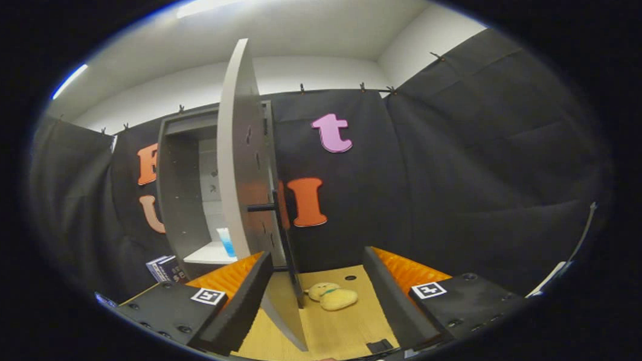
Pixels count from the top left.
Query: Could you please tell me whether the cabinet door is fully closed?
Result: No, it isn't.
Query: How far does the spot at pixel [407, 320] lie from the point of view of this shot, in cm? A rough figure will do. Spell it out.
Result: six centimetres
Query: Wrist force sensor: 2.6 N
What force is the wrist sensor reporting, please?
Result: 2.6 N
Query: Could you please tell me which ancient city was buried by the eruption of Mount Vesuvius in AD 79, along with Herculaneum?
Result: Pompeii.
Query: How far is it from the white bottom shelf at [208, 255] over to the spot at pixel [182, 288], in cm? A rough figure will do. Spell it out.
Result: sixty-nine centimetres
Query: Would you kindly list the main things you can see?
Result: Open cabinet, yellow plush toy, wooden table, colourful wall letters, black curtains, gripper fingers.
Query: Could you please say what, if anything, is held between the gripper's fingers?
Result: Nothing.
